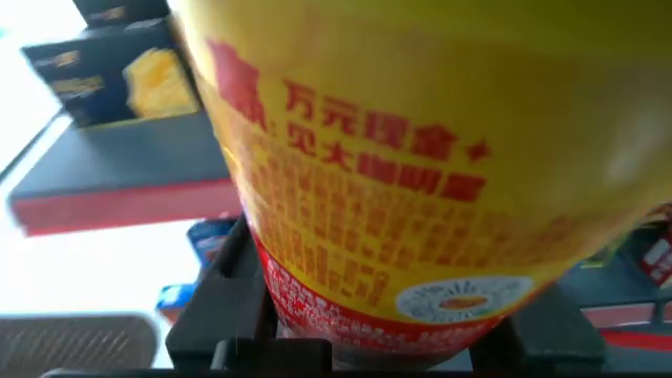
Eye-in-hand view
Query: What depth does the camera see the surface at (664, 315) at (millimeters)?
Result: 631 millimeters.
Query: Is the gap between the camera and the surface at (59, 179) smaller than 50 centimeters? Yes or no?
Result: Yes.
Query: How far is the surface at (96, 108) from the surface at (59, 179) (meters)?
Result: 0.102 meters.
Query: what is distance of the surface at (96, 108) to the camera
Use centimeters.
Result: 41.1 centimeters.
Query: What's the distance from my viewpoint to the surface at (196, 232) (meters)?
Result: 0.652 meters.
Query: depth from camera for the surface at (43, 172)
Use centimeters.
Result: 36.8 centimeters.
